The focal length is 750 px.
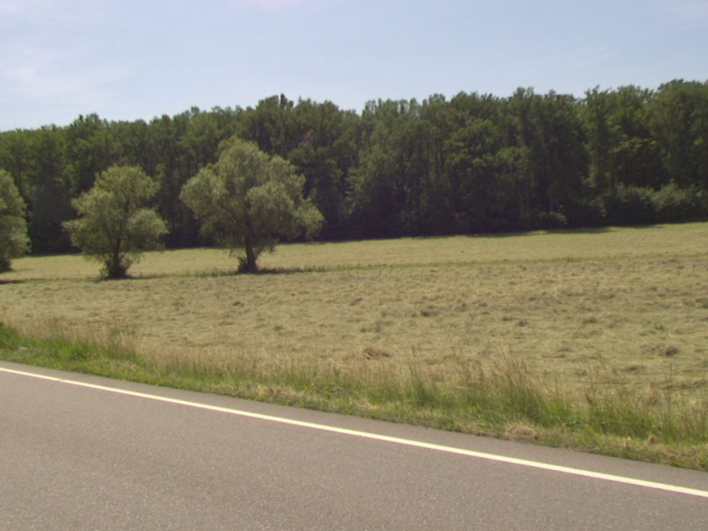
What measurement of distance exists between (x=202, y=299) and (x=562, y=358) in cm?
3395

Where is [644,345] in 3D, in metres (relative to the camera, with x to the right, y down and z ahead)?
(7.70, 2.06, 20.16)

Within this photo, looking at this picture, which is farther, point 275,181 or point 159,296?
point 275,181

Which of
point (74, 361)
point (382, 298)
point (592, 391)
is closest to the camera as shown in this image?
point (592, 391)

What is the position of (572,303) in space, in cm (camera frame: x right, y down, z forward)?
(1035, 177, 3599)

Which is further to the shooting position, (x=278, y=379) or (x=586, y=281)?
(x=586, y=281)

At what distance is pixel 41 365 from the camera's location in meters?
12.4

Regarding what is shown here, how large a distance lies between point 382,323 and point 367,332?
104 inches

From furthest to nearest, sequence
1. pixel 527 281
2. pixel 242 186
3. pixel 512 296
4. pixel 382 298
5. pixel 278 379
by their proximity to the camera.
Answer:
pixel 242 186 > pixel 527 281 > pixel 382 298 > pixel 512 296 > pixel 278 379

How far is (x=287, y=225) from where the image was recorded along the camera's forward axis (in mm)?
77443

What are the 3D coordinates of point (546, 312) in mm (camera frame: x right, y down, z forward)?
(8193, 1946, 32318)

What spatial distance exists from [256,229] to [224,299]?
3015cm

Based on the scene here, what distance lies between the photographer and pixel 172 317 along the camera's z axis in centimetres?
3967

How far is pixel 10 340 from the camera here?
14.2m

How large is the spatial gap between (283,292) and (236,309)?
11.4 m

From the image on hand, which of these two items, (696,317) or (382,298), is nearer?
(696,317)

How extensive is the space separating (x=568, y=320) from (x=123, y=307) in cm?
3133

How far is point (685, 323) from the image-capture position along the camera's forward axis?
24.8m

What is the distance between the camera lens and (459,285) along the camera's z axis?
5083cm

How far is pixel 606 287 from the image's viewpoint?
137 feet

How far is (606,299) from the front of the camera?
3720 centimetres

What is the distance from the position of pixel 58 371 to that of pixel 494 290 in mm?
37339

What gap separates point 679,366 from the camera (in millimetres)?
17932
